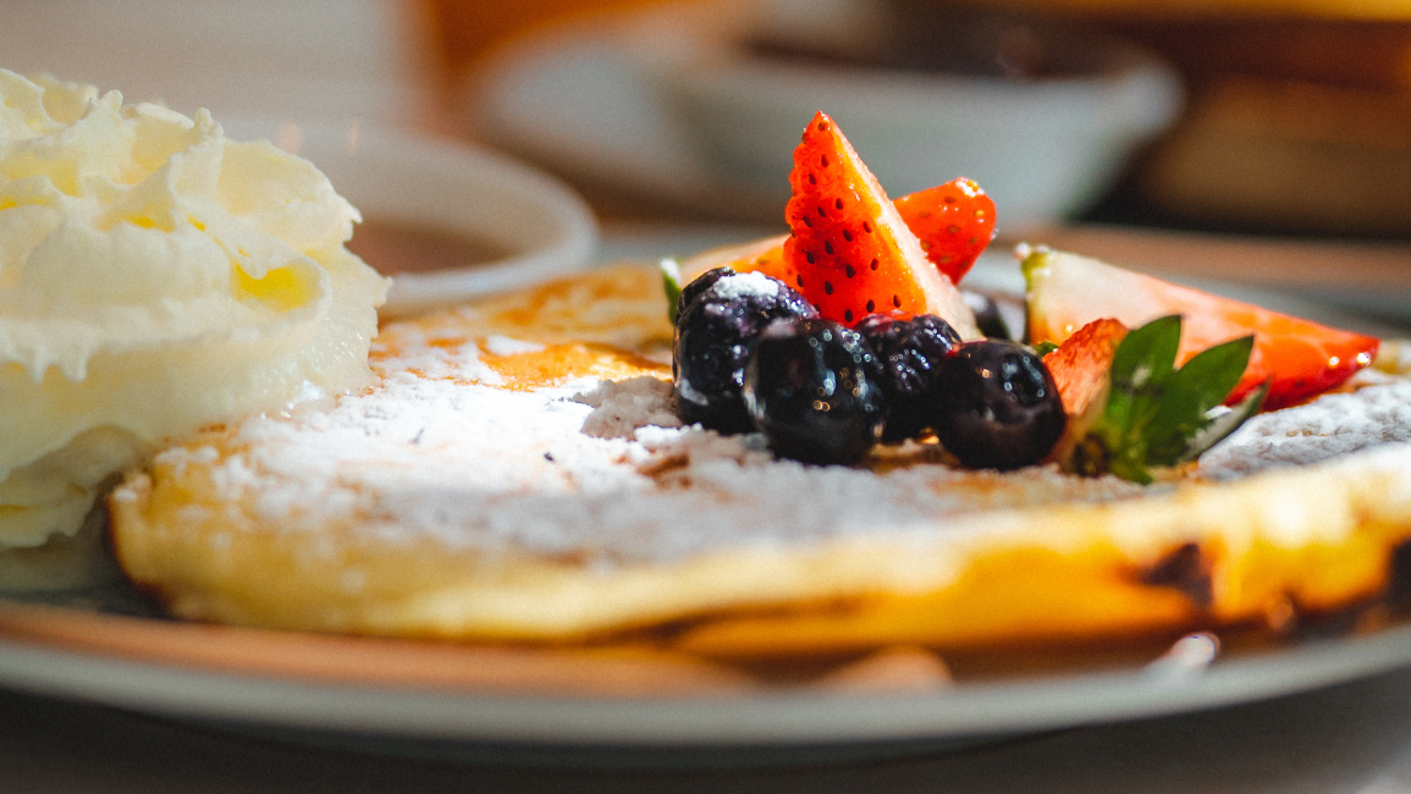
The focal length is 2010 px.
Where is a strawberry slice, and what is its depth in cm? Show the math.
Location: (1206, 323)
Endpoints: (1021, 269), (1370, 362)
Span in the image = √((1370 − 1021)² + (362 − 269)²) = 361 px
Real span ≈ 4.1 cm
Depth = focal length × real span / span in the image = 2010 × 4.1 / 361 = 22.8 cm
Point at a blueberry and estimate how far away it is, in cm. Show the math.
Location: (725, 342)
Endpoints: (692, 423), (753, 274)
Span in the image = √((753 − 692)² + (423 − 274)²) = 161 px
Real span ≈ 1.6 cm
Depth = focal length × real span / span in the image = 2010 × 1.6 / 161 = 20.0 cm
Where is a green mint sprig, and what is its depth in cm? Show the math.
Location: (1164, 403)
Endpoints: (1076, 472), (1251, 337)
Span in the image = √((1251 − 1076)² + (472 − 337)²) = 221 px
Real span ≈ 2.1 cm
Depth = focal length × real span / span in the image = 2010 × 2.1 / 221 = 19.1 cm
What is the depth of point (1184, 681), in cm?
16.0
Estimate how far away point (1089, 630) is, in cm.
17.3
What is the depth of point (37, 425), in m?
0.195
